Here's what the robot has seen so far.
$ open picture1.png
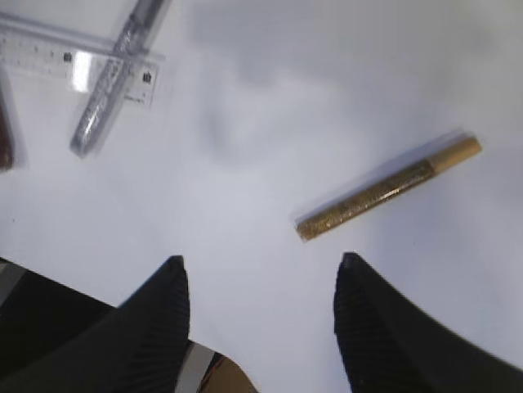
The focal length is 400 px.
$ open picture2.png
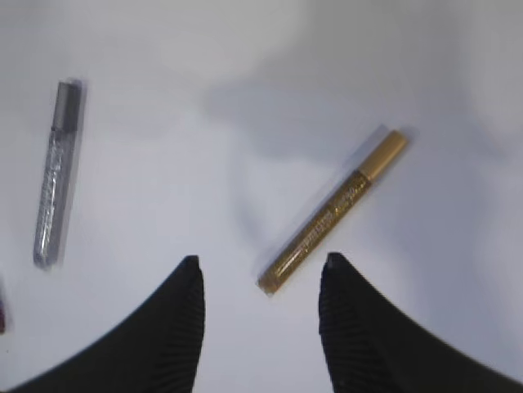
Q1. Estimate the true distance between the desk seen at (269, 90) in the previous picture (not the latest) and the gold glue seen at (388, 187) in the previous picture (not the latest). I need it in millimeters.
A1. 100

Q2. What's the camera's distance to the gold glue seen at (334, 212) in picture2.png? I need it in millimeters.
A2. 248

